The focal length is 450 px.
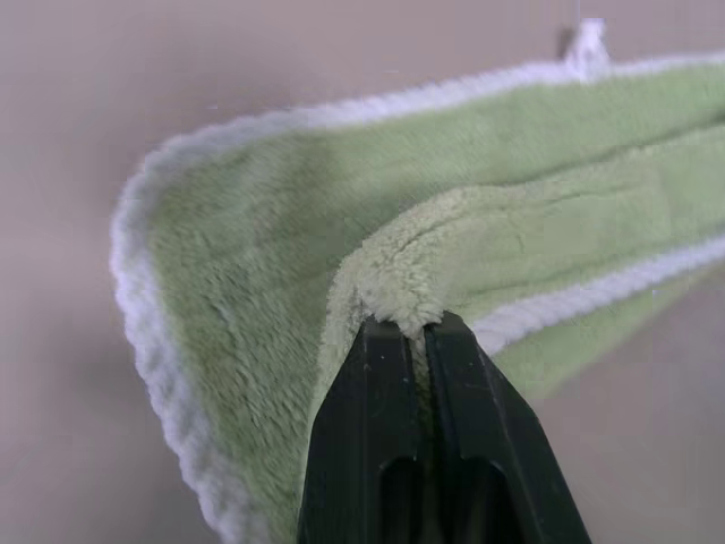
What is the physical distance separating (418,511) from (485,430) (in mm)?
15

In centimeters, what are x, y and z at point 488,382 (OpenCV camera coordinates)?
(2.0, 1.7, 7.0)

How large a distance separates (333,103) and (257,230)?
0.167ft

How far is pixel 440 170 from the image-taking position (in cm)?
13.9

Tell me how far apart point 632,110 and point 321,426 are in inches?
7.03

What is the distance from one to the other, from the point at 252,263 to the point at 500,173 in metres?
0.083

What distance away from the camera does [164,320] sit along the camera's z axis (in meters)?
0.103

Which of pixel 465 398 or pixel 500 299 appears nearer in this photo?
pixel 465 398

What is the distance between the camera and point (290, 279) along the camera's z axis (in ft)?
0.384

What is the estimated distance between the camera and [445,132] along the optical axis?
14.5 cm

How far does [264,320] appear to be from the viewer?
0.111 metres

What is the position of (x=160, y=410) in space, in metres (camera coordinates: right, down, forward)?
(-0.045, 0.031, 0.098)

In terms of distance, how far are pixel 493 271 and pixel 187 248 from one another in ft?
0.256

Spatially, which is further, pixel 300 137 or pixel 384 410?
pixel 300 137

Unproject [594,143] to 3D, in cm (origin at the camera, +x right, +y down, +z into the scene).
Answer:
(8.5, -4.8, 16.1)

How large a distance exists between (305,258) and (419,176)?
4.5 centimetres

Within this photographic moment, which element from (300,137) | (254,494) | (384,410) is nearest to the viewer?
(384,410)

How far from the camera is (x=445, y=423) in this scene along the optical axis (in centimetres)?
6.4

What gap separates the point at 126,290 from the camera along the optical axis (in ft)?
0.342

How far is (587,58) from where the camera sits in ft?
0.565

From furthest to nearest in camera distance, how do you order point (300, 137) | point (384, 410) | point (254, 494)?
point (300, 137)
point (254, 494)
point (384, 410)

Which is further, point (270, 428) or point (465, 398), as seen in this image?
point (270, 428)

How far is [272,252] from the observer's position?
118 millimetres
